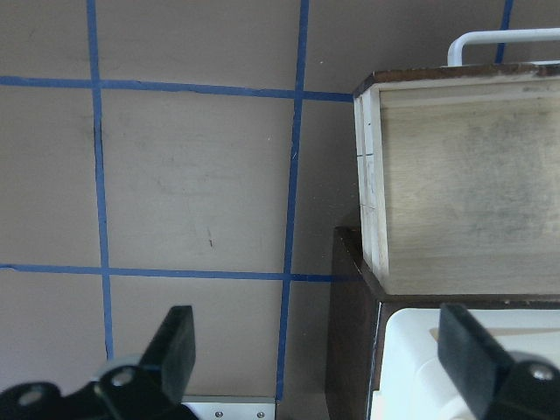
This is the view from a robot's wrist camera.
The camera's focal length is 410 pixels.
Depth reading at pixel (283,316)? (Unit: millimetres) Return JSON.
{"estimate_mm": 563}
How much depth separates pixel (439,383) from the dark brown cabinet at (349,332)? (Unit: millimetres) Return JSON.
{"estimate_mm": 182}
From the camera's point of view, is pixel (145,342) or pixel (59,397) farther away? Return JSON.
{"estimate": "pixel (145,342)"}
Let me check the distance from the dark brown cabinet at (349,332) to pixel (71,48). (Unit: millimetres) Return JSON.
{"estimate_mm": 447}
Could you work out the distance between pixel (150,126) and pixel (439,383)? (Unit: millimetres) Return JSON.
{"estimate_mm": 411}
Give an estimate of the distance between pixel (59,397) and pixel (417,69). (Unit: millimetres) Return JSON.
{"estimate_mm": 323}
How much distance separates the camera from pixel (71,48)? (Unit: millimetres) Return JSON.
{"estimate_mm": 469}
